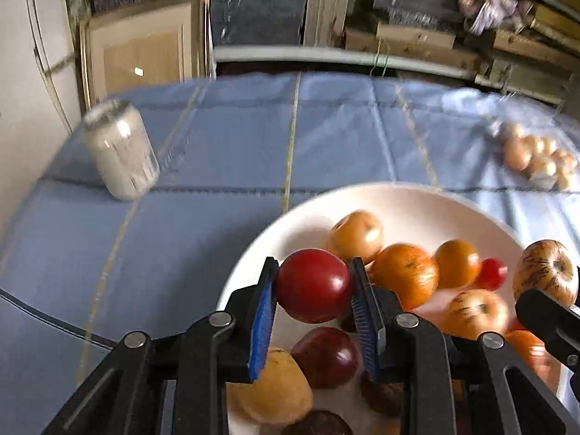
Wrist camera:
Which way does the white jar slide in the picture if it's pulled away from the red apple, right or left?
left
If the robot was trying to centre the white jar, did its aim overshoot to the right?
yes
Scanned at equal distance, which of the red apple or the white jar would fill fewer pixels of a time-of-flight sensor's image?
the red apple
A case fits the red apple snugly. Would there be room to spare if the white jar were put in it instead?
no
Pulled directly away from the camera, would the red apple lead the way ahead of the white jar?
no
